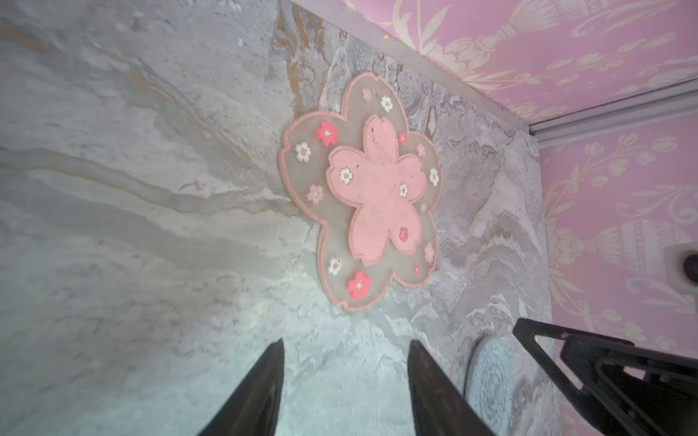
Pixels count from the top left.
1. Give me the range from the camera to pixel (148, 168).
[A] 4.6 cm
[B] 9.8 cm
[B] 9.8 cm
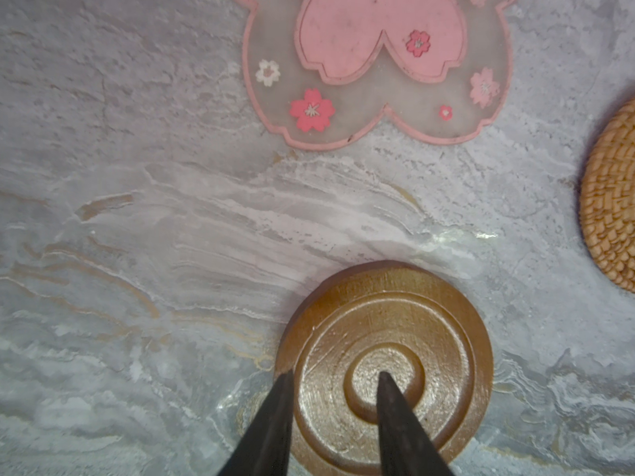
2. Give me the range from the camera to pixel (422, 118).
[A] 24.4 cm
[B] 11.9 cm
[B] 11.9 cm
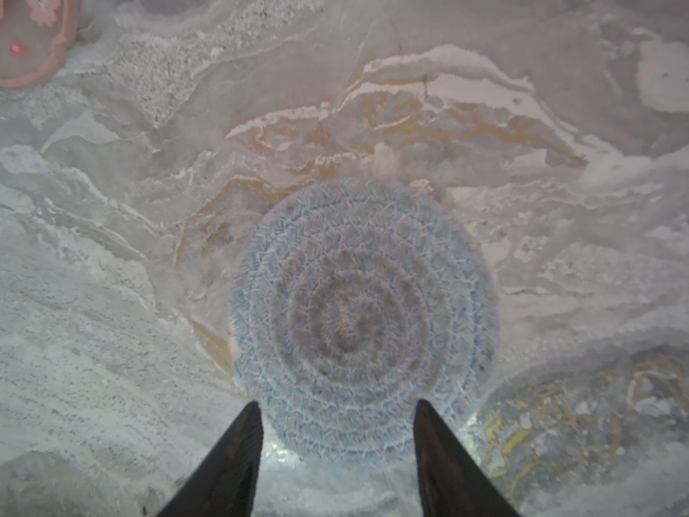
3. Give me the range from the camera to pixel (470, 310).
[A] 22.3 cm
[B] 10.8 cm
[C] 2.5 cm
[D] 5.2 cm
[B] 10.8 cm
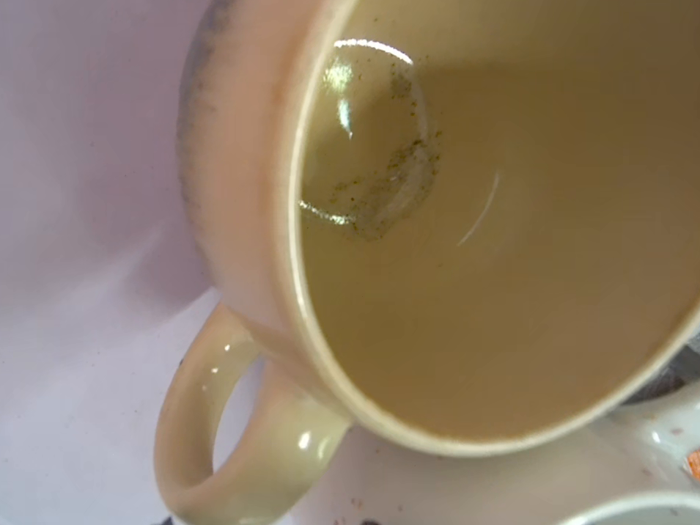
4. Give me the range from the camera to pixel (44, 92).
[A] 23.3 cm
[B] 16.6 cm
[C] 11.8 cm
[C] 11.8 cm
